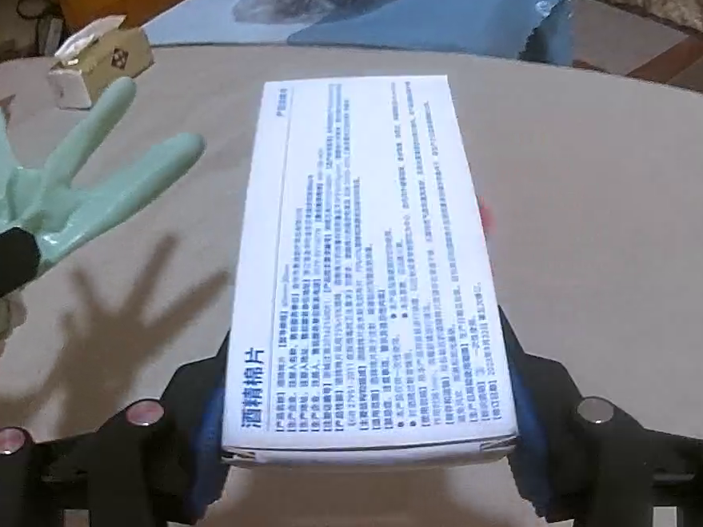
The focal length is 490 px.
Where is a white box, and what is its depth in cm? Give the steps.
Location: (369, 262)
Opposite edges: (236, 273), (490, 267)
Size in pixels = √((490 - 236)² + (273 - 267)²) = 254 px
Physical size ≈ 5.4 cm
Depth = focal length × physical size / size in pixels = 490 × 5.4 / 254 = 10.4 cm
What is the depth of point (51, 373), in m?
0.235
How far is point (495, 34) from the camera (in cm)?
54.6
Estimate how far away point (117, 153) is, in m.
0.417
